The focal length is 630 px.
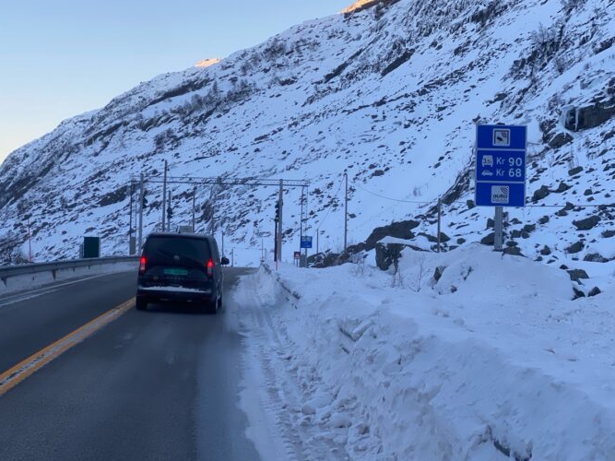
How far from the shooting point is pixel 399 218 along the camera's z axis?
157 ft

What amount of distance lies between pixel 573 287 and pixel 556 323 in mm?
5028

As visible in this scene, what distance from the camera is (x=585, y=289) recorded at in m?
15.4

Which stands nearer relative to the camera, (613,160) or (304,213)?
(613,160)

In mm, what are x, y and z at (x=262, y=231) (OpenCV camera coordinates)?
(-5305, 156, 74202)

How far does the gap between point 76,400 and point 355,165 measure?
217ft

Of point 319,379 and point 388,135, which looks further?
point 388,135

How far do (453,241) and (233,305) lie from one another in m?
14.8

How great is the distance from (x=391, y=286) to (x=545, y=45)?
49041mm

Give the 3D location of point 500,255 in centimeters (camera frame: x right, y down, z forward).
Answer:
(403, 53, 1340)

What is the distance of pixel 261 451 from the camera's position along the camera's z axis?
542 centimetres

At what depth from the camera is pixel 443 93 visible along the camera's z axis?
7645cm

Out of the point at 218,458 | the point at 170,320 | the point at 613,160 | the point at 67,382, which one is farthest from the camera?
the point at 613,160

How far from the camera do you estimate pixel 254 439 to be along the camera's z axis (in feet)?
18.9

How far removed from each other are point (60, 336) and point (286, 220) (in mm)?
61036

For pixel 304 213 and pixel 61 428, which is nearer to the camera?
pixel 61 428

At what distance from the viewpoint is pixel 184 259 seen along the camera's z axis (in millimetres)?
14997

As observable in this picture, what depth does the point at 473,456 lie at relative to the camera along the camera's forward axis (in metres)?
3.76

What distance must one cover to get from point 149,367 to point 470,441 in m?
5.76

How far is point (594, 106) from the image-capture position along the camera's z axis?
34.7 m

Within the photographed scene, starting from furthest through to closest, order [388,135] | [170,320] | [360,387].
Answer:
1. [388,135]
2. [170,320]
3. [360,387]

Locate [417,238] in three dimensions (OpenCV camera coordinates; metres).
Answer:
(5.11, 0.36, 29.73)

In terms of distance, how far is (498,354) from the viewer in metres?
4.53
